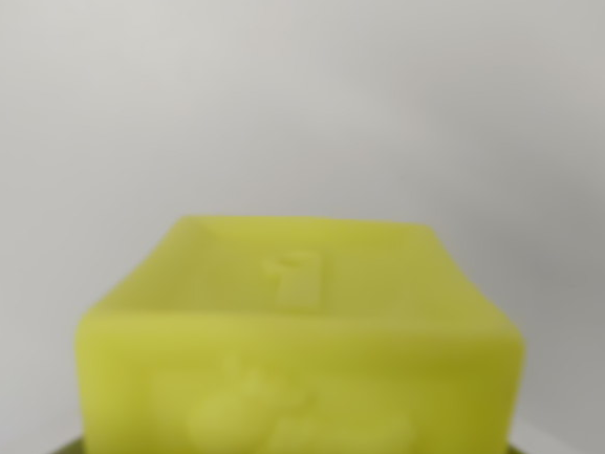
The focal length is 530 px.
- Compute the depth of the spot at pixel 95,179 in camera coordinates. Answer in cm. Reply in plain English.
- 36.3 centimeters.
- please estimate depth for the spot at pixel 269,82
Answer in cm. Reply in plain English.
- I'd estimate 34.6 centimeters.
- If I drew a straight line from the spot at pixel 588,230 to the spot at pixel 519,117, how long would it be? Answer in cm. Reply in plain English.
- Roughly 9.3 centimeters in a straight line.
